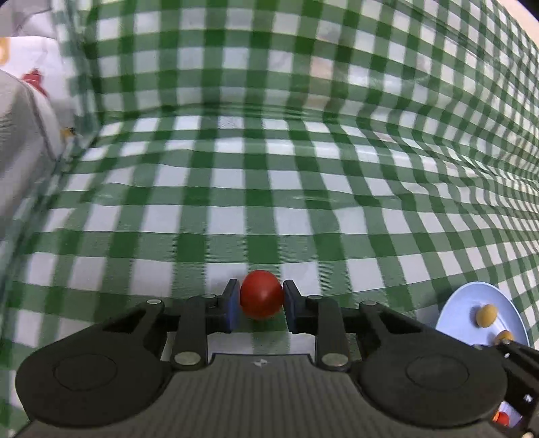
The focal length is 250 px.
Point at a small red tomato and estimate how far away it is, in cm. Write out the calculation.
Pixel: (261, 292)
Edges: (261, 270), (261, 318)
Apparent size = 318 - 270 = 48 px
Actual size ≈ 2.9 cm
Depth = focal length * actual size / apparent size = 250 * 2.9 / 48 = 15.1 cm
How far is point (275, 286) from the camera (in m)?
0.142
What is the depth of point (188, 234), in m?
0.212
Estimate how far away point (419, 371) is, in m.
0.047
